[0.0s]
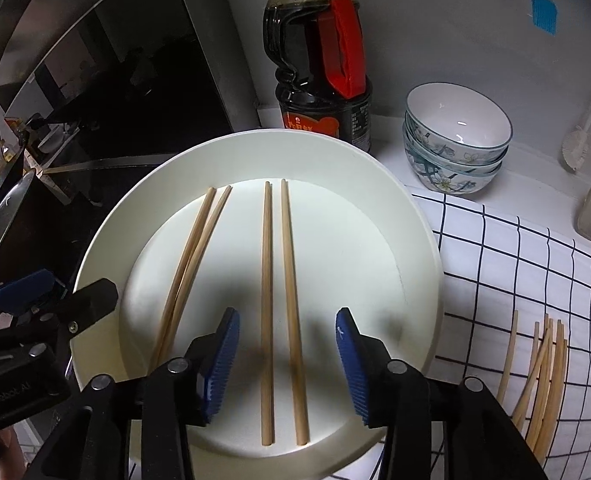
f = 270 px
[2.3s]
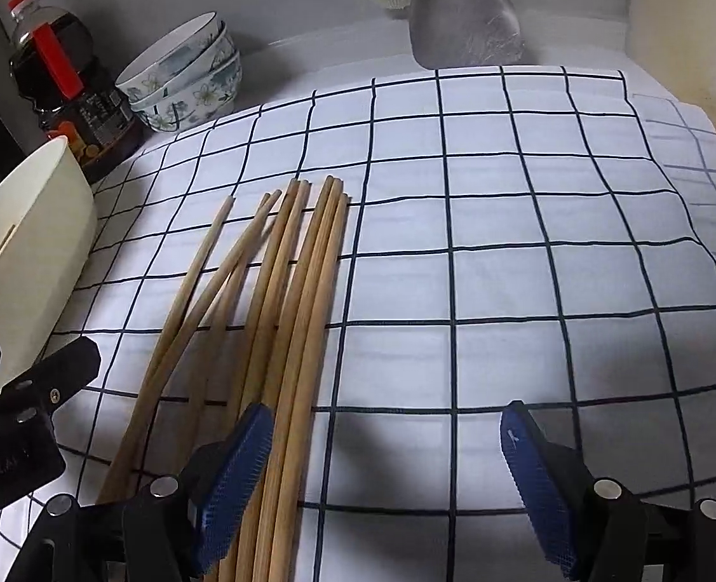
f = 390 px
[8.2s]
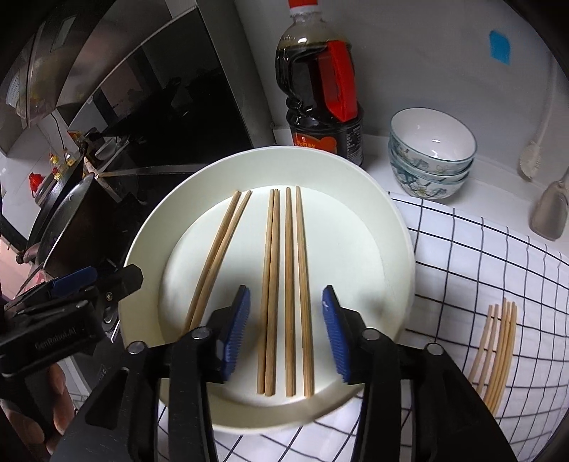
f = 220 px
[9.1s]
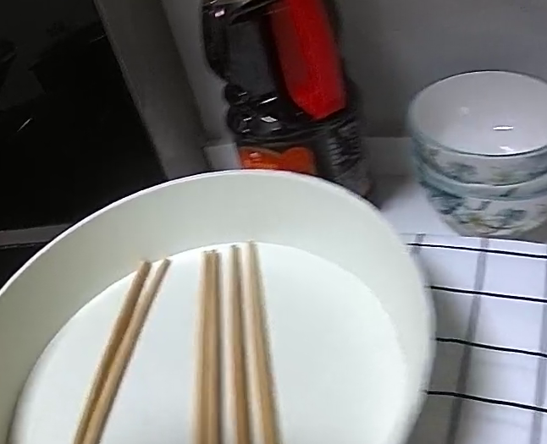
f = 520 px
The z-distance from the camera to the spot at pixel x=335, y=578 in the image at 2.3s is 11.1cm.
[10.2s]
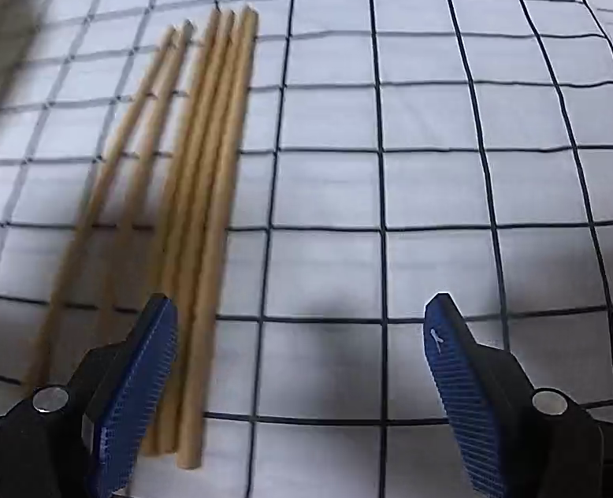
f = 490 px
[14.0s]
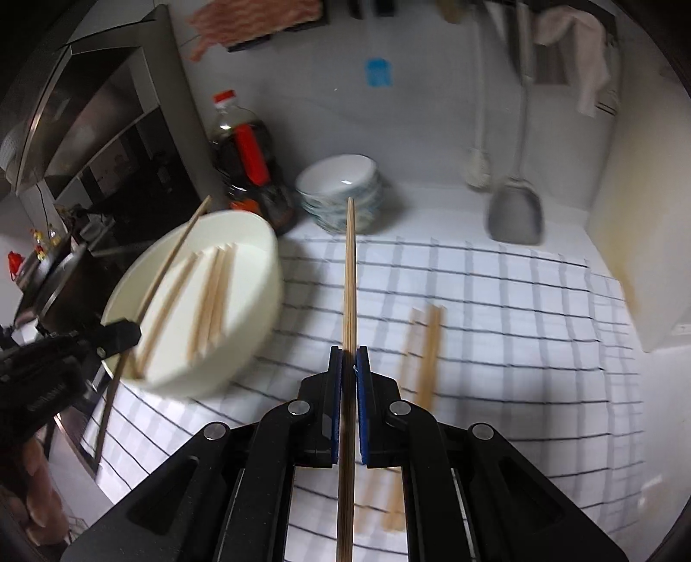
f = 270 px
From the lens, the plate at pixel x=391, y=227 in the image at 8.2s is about 17.2cm away.
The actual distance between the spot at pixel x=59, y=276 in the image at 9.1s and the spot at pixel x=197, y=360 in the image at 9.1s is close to 13.5cm.
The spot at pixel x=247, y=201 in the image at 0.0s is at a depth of 26.7cm.
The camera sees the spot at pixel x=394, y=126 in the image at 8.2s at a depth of 21.4cm.
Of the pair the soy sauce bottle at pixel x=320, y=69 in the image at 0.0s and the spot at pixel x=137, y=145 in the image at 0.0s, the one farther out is the spot at pixel x=137, y=145 in the image at 0.0s.
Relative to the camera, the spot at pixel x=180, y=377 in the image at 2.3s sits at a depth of 17.6cm.
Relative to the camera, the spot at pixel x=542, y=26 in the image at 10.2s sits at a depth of 23.5cm.
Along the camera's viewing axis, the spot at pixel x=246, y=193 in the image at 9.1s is 36.2cm out.
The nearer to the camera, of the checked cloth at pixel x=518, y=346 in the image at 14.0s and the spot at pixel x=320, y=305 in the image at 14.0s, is the checked cloth at pixel x=518, y=346 in the image at 14.0s.
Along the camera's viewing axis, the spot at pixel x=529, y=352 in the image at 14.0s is 23.5cm out.
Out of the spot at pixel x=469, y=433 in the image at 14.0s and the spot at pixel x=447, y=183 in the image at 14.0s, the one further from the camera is the spot at pixel x=447, y=183 in the image at 14.0s.
